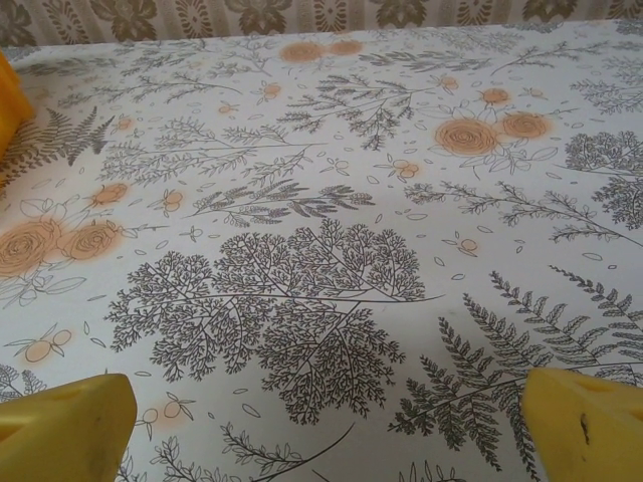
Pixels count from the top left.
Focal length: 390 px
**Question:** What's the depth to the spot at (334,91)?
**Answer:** roughly 308 mm

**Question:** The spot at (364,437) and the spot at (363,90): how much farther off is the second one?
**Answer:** roughly 157 mm

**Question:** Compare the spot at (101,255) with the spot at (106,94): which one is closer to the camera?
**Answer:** the spot at (101,255)

